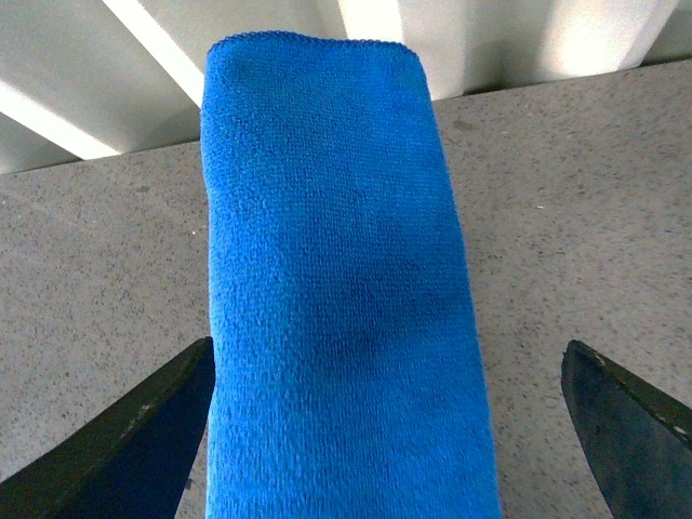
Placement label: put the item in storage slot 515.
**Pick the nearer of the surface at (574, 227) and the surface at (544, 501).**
surface at (544, 501)

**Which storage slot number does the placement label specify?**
The label specifies storage slot 515.

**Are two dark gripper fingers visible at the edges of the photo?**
Yes, they are.

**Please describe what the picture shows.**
The picture shows a blue cloth lying on a speckled grey-brown surface in front of a pale, shiny backing, with two dark gripper fingers at the sides.

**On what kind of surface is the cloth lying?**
On a speckled grey-brown surface.

